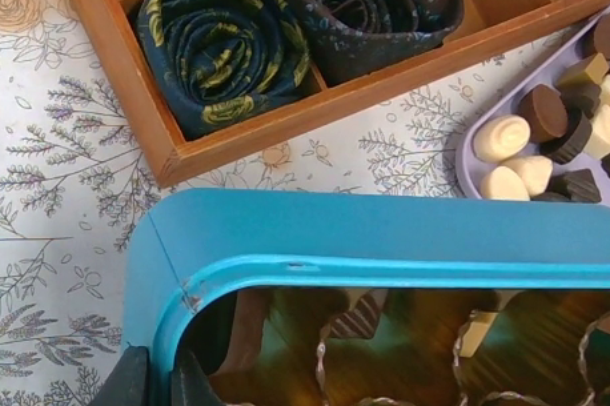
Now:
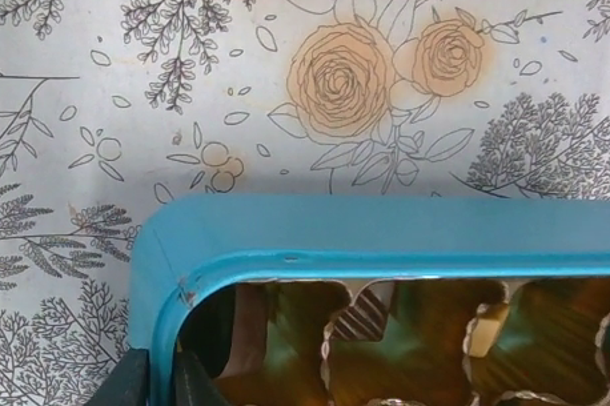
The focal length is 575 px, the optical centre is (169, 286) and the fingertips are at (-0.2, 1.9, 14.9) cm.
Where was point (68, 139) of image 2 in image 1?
[66, 274]
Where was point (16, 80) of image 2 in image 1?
[34, 241]
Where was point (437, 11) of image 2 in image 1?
[285, 189]
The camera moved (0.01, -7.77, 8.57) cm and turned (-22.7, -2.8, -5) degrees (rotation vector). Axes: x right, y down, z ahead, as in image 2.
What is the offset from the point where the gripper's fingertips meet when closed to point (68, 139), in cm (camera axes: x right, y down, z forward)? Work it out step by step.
Same point in image 1: (66, 274)
Lens distortion: small
Without the rotation = (66, 274) rotated by (22.7, 2.8, 5) degrees = (99, 24)
Disparity in y = 24 − 139 = -115 px
Pixels from centre = 24 − 286 = -262 px
Depth = (focal length × move down − pixels from centre × move ahead) / disparity = (575 × (-7.77) − (-262) × 8.57) / (-115) = (-4467.75 − (-2245.34)) / (-115) = -2222.41 / (-115) = 19.3 cm
Right of the camera = (x − centre x) × depth / focal length = (68 − 169) × 19.3 / 575 = -3.4 cm
Down from the camera = (y − centre y) × depth / focal length = (139 − 286) × 19.3 / 575 = -4.9 cm
Offset = (right, down, depth) − fingertips = (-3.4, -4.9, 19.3) − (-0.2, 1.9, 14.9) = (-3.2, -6.8, 4.4) cm
Would the fingertips close on that exact spot? no
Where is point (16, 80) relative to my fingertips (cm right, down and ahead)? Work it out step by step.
Same point in image 1: (34, 241)
Lens distortion: small
Without the rotation = (34, 241) rotated by (22.7, 2.8, 5) degrees = (65, -19)
Disparity in y = -19 − 80 = -99 px
Pixels from centre = -19 − 286 = -305 px
Depth = (focal length × move down − pixels from centre × move ahead) / disparity = (575 × (-7.77) − (-305) × 8.57) / (-99) = (-4467.75 − (-2613.85)) / (-99) = -1853.9 / (-99) = 18.7 cm
Right of the camera = (x − centre x) × depth / focal length = (16 − 169) × 18.7 / 575 = -5.0 cm
Down from the camera = (y − centre y) × depth / focal length = (80 − 286) × 18.7 / 575 = -6.7 cm
Offset = (right, down, depth) − fingertips = (-5.0, -6.7, 18.7) − (-0.2, 1.9, 14.9) = (-4.8, -8.6, 3.8) cm
Would the fingertips close on that exact spot? no
